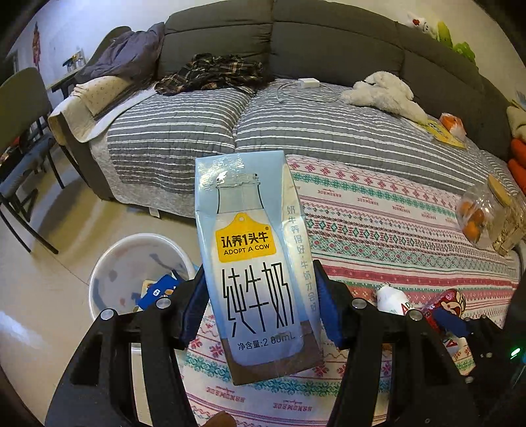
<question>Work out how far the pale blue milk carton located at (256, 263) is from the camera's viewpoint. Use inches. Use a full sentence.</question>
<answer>Along the camera's viewing axis, the pale blue milk carton located at (256, 263) is 3.7 in out.</answer>
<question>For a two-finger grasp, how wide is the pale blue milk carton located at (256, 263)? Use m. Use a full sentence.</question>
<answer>The physical width of the pale blue milk carton located at (256, 263) comes out to 0.054 m.</answer>
